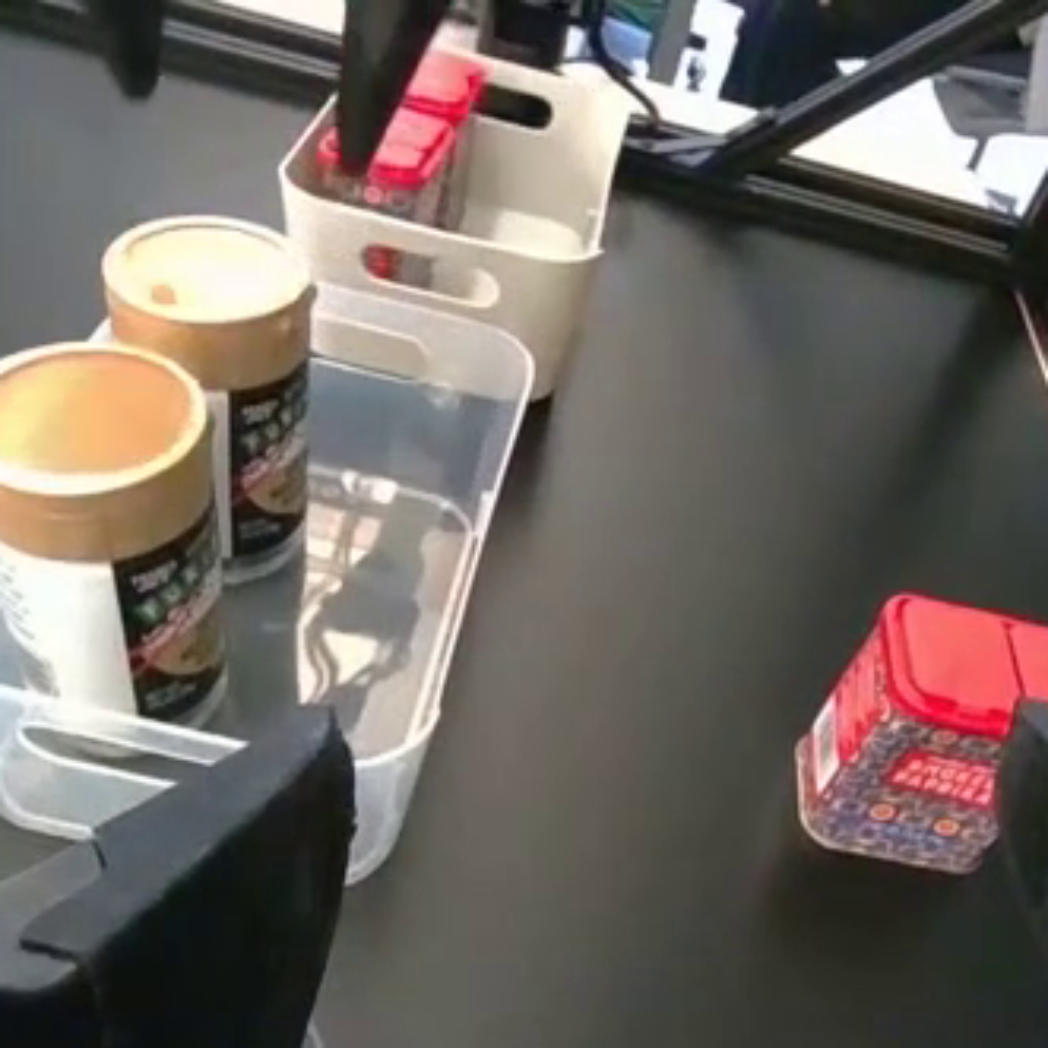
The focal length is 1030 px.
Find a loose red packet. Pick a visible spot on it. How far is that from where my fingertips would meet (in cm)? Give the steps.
Where the fingertips would meet: pixel (673, 759), depth ≈ 11.0 cm
Loose red packet: pixel (932, 729), depth ≈ 30.0 cm
Forward = object depth - fingertip depth = 30.0 - 11.0 = 19.0 cm
Right of the fingertips ≈ 9.3 cm
Down from the fingertips ≈ 2.5 cm
Straight-line distance = sqrt(forward^2 + right^2 + down^2) = sqrt(19.0^2 + 9.3^2 + 2.5^2) = 21.3 cm
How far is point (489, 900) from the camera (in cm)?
31.4
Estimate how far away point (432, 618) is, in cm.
38.8
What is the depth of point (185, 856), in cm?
7.0
